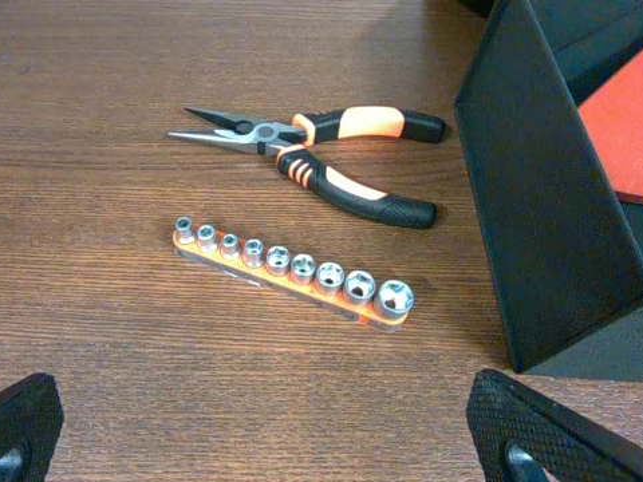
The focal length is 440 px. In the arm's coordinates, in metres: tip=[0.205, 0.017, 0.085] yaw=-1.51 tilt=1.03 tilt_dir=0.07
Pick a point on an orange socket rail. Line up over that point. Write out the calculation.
Orange socket rail: pixel (256, 275)
Where the gripper would land: (269, 455)
Gap right in the picture: about -0.006 m
Gap up in the picture: about 0.080 m
Picture right, in the arm's axes = (cos(yaw), sin(yaw)) = (cos(-1.51), sin(-1.51)) = (0.061, -0.998)
Picture up, in the arm's axes = (-sin(yaw), cos(yaw)) = (0.998, 0.061)
Move = gap right * picture right + gap up * picture up = -0.006 * (0.061, -0.998) + 0.080 * (0.998, 0.061) = (0.079, 0.011) m
Target = tip + move = (0.205, 0.017) + (0.079, 0.011) = (0.284, 0.028) m
Distance to move = sqrt(0.079^2 + 0.011^2) = 0.080 m
Lined up to begin with (within 0.02 m)? 0.080 >= 0.02, so no
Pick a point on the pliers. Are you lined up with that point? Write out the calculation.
Pliers: pixel (249, 134)
Where the gripper would land: (269, 455)
Gap right in the picture: about -0.011 m
Gap up in the picture: about 0.174 m
Picture right, in the arm's axes = (cos(yaw), sin(yaw)) = (cos(-1.51), sin(-1.51)) = (0.061, -0.998)
Picture up, in the arm's axes = (-sin(yaw), cos(yaw)) = (0.998, 0.061)
Move = gap right * picture right + gap up * picture up = -0.011 * (0.061, -0.998) + 0.174 * (0.998, 0.061) = (0.173, 0.022) m
Target = tip + move = (0.205, 0.017) + (0.173, 0.022) = (0.378, 0.039) m
Distance to move = sqrt(0.173^2 + 0.022^2) = 0.174 m
Lined up (within 0.02 m)? 0.174 >= 0.02, so no
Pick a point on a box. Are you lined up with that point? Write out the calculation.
Box: pixel (592, 255)
Where the gripper would land: (269, 455)
Gap right in the picture: about 0.107 m
Gap up in the picture: about 0.050 m
Picture right, in the arm's axes = (cos(yaw), sin(yaw)) = (cos(-1.51), sin(-1.51)) = (0.061, -0.998)
Picture up, in the arm's axes = (-sin(yaw), cos(yaw)) = (0.998, 0.061)
Move = gap right * picture right + gap up * picture up = 0.107 * (0.061, -0.998) + 0.050 * (0.998, 0.061) = (0.056, -0.104) m
Target = tip + move = (0.205, 0.017) + (0.056, -0.104) = (0.261, -0.087) m
Distance to move = sqrt(0.056^2 + (-0.104)^2) = 0.118 m
Lined up (within 0.02 m)? 0.118 >= 0.02, so no
